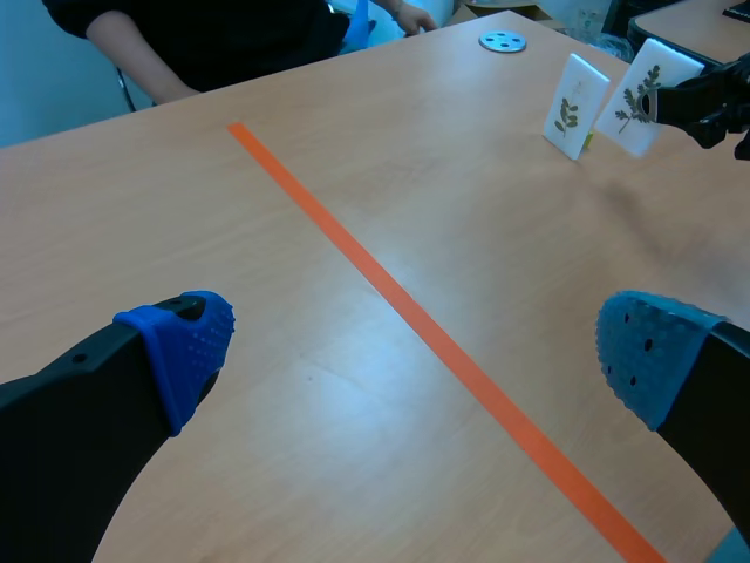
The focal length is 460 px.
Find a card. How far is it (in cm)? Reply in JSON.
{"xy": [581, 88], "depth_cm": 49.9}
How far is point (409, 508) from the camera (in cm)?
29.1
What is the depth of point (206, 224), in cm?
44.5
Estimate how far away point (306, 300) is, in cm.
39.1
